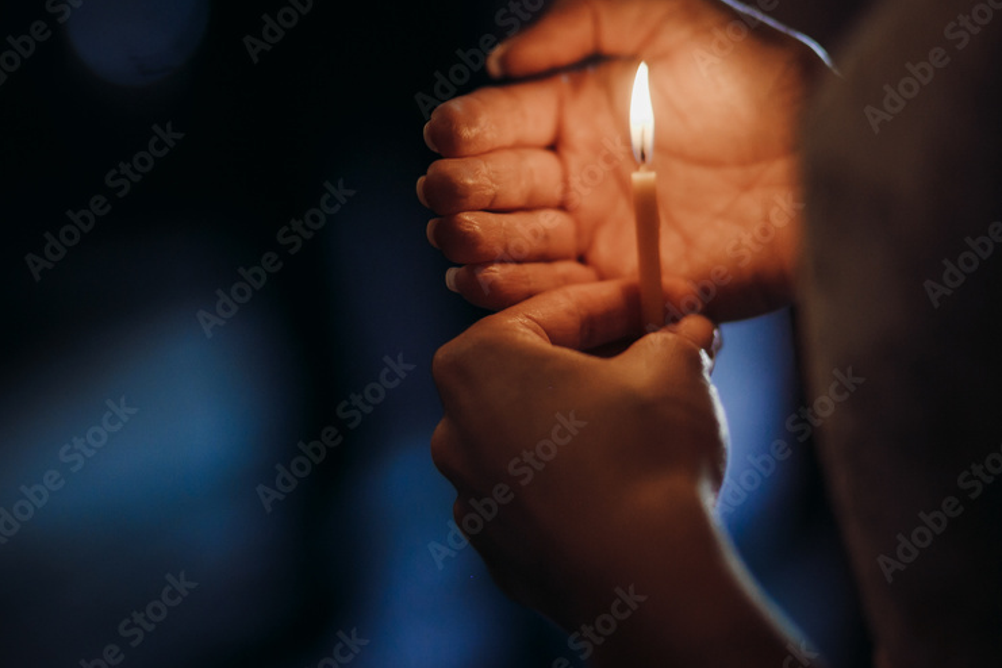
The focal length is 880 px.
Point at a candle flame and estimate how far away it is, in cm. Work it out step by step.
Position in the image: (641, 116)
Edges: (641, 61), (641, 164)
Span in pixels = 164 - 61 = 103 px
Real span ≈ 3.5 cm
Depth = focal length · real span / span in pixels = 880 · 3.5 / 103 = 29.9 cm
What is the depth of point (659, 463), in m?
0.285
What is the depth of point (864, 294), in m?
0.327
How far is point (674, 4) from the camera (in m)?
0.375
